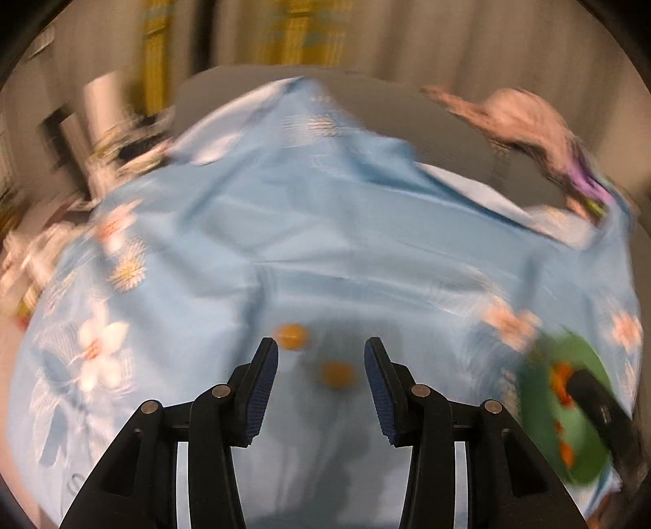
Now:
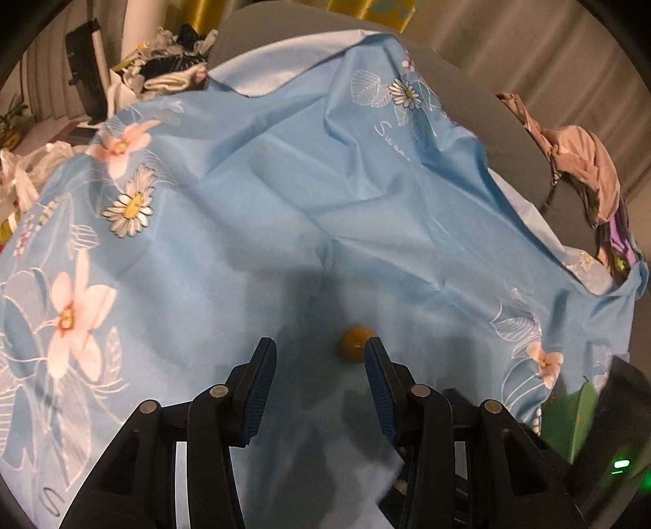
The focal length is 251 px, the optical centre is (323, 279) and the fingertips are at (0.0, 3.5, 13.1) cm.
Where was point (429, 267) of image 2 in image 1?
[350, 267]
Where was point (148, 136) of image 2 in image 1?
[132, 215]
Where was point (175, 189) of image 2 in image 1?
[158, 251]
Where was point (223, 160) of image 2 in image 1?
[188, 223]
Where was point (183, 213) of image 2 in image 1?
[164, 266]
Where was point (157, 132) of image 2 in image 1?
[137, 211]
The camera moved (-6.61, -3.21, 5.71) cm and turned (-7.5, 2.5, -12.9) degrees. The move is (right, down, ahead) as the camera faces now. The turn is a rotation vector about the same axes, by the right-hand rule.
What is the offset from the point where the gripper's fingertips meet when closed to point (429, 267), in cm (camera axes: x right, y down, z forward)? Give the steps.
In image 1: (350, 267)
Lens distortion: too large to triangulate
Estimated depth: about 20.1 cm
Right of the camera: about 9.0 cm
Down from the camera: about -1.0 cm
Offset = (right, down, depth) - fingertips = (9.0, -1.0, 20.1) - (0.0, 3.5, 13.1) = (9.0, -4.5, 7.0) cm
Would the fingertips close on that exact spot? no
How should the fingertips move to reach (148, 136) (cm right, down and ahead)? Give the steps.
In image 1: (132, 215)
Lens distortion: too large to triangulate
Estimated depth: about 17.5 cm
Right of the camera: about -17.5 cm
Down from the camera: about -14.3 cm
Offset = (right, down, depth) - fingertips = (-17.5, -14.3, 17.5) - (0.0, 3.5, 13.1) = (-17.5, -17.8, 4.4) cm
Would the fingertips close on that exact spot? no
